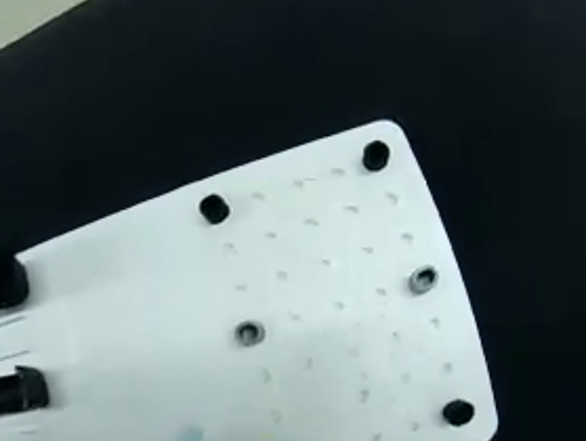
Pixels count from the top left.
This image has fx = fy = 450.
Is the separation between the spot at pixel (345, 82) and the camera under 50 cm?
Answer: Yes
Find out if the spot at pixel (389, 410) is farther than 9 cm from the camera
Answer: Yes
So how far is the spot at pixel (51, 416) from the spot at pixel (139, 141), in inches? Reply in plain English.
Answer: A string stretched from the spot at pixel (51, 416) to the spot at pixel (139, 141) would measure 6.2 in.
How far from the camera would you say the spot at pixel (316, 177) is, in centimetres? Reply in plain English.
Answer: The range from the camera to the spot at pixel (316, 177) is 21.2 cm.
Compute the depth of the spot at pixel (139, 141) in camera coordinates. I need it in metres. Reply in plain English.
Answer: The camera is separated from the spot at pixel (139, 141) by 0.233 m.
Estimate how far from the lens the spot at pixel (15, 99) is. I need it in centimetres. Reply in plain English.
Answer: The spot at pixel (15, 99) sits 25.8 cm from the camera.
